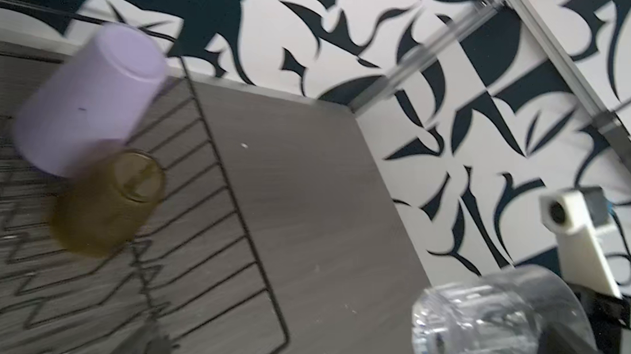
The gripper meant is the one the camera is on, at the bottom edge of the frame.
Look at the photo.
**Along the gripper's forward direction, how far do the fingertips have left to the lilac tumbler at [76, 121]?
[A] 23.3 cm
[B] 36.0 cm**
A

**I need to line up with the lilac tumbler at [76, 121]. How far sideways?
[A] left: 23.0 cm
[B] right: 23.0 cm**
A

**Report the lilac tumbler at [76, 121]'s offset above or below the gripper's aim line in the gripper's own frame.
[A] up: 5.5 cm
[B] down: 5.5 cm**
B

